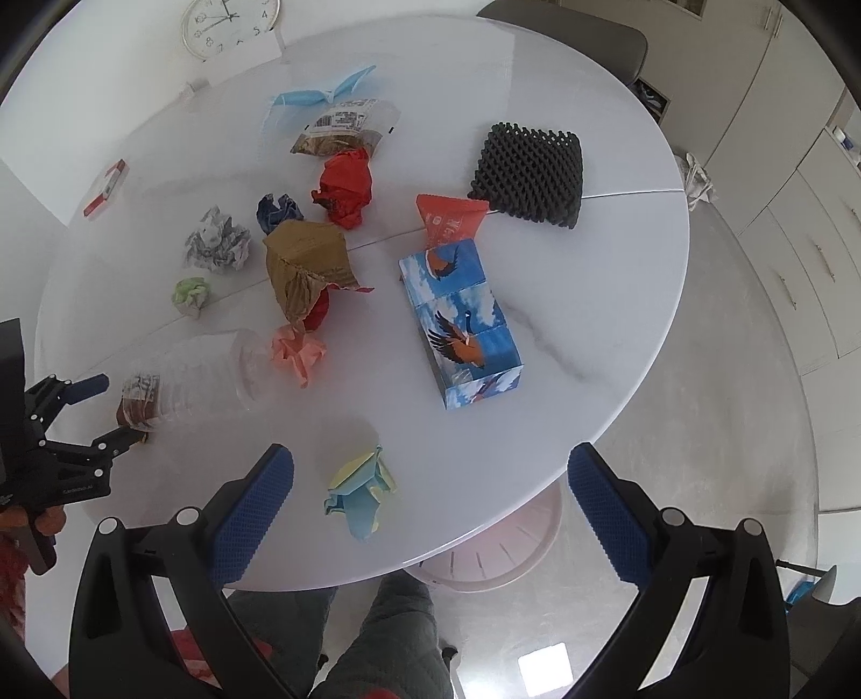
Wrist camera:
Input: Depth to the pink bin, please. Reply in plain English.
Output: Relative to the camera, the pink bin sits at a depth of 44.8 centimetres.
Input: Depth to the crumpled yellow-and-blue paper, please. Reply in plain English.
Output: Relative to the camera, the crumpled yellow-and-blue paper sits at a depth of 17.8 centimetres.
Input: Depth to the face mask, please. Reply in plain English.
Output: Relative to the camera, the face mask sits at a depth of 33.9 centimetres.
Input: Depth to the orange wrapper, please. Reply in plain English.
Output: Relative to the camera, the orange wrapper sits at a depth of 22.9 centimetres.
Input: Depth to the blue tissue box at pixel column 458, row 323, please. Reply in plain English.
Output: Relative to the camera, the blue tissue box at pixel column 458, row 323 sits at a depth of 20.0 centimetres.
